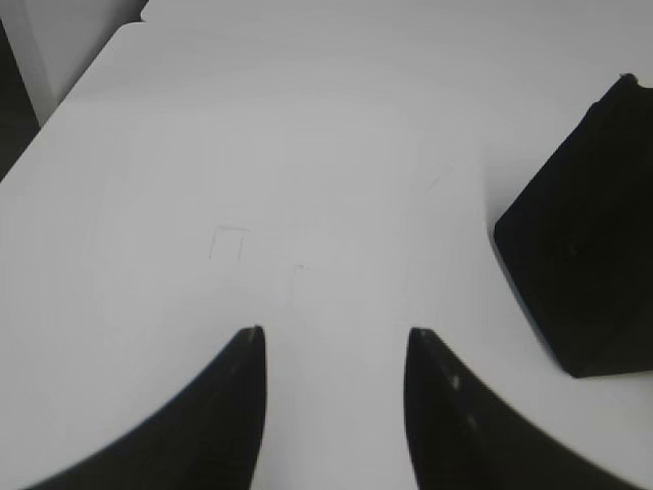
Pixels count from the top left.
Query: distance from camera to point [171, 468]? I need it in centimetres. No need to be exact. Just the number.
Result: 6
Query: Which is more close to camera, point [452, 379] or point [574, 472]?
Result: point [574, 472]
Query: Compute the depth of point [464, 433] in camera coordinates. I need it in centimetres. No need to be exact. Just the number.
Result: 8
